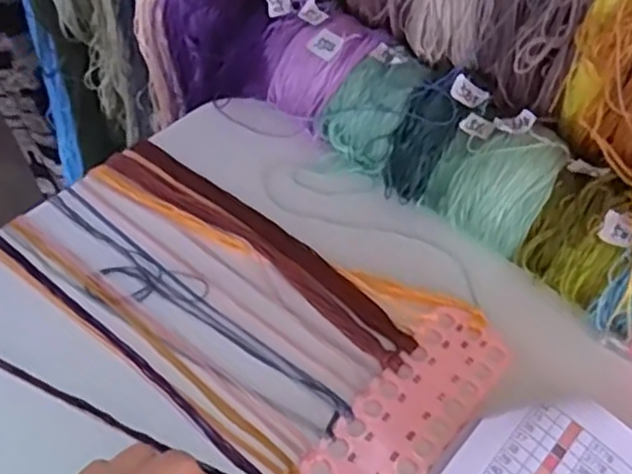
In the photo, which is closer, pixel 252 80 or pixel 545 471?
pixel 545 471

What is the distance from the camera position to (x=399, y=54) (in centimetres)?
52.0

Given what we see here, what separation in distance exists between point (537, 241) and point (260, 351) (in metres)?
0.19

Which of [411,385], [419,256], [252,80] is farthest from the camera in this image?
[252,80]

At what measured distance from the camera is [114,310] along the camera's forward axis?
466 mm

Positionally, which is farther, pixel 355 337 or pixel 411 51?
pixel 411 51

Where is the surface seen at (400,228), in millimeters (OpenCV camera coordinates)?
(61, -6, 520)

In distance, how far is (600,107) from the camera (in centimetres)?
44.7

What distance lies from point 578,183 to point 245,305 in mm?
231

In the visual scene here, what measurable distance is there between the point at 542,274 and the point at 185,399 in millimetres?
244

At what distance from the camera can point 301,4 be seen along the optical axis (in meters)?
0.55

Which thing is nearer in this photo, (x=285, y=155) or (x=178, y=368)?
(x=178, y=368)

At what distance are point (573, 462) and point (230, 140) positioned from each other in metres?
0.33

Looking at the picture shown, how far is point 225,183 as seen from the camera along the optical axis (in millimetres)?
530

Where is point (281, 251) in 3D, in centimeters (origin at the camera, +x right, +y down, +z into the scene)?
(-2.4, 1.0, 49.6)

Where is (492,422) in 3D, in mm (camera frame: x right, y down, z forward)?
(99, 105, 409)

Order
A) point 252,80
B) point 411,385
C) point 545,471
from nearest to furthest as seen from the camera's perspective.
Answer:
1. point 545,471
2. point 411,385
3. point 252,80

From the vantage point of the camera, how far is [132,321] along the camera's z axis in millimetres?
460

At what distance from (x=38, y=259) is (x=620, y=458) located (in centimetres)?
37.7

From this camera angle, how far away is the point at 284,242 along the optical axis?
0.50 metres

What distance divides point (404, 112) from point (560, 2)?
4.92 inches

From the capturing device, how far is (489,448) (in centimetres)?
40.4

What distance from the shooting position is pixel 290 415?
0.42 meters
